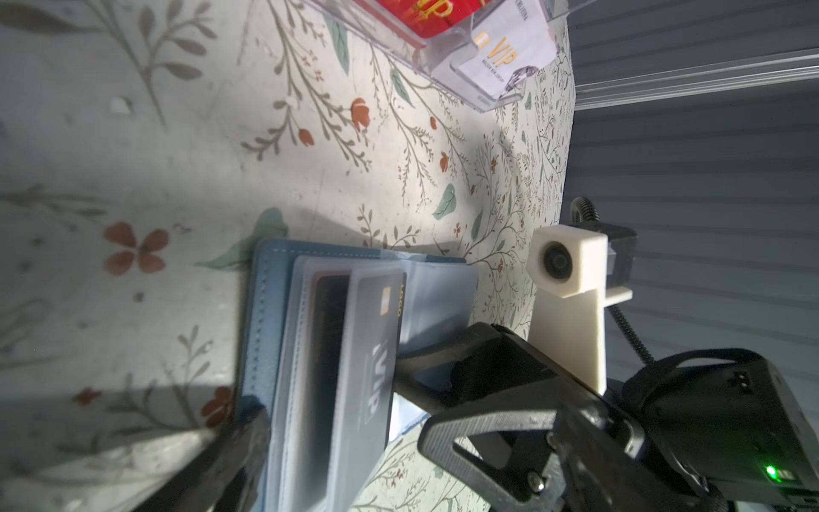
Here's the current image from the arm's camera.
The left/right displacement of the blue cover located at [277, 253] relative to the tool tip is four centimetres left.
To be level with the blue cover, the gripper must still advance two centimetres.
